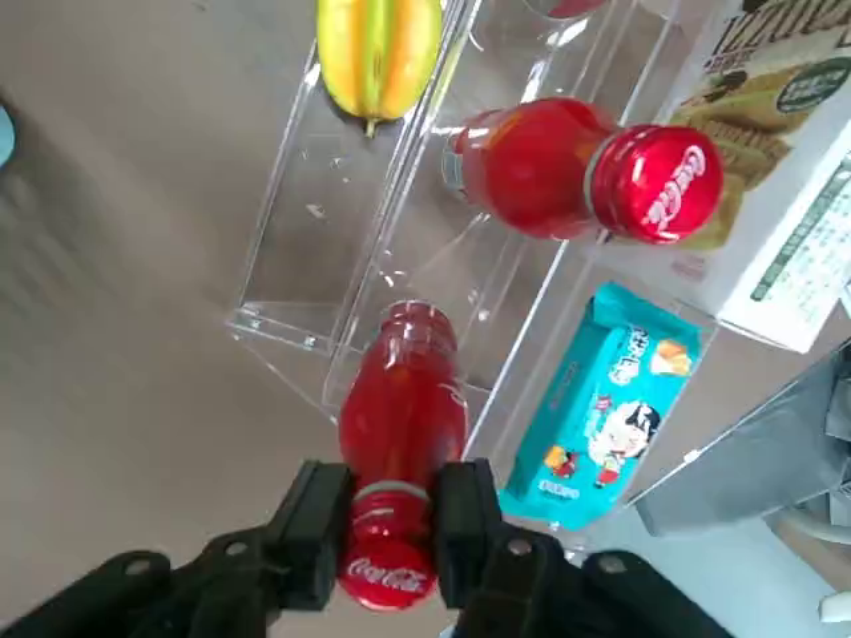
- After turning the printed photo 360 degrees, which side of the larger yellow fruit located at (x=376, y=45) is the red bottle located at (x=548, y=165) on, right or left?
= right
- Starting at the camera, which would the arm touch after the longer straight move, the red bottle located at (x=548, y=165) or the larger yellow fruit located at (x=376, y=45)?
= the larger yellow fruit
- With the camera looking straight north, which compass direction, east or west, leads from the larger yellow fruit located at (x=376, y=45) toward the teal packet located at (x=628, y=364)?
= east
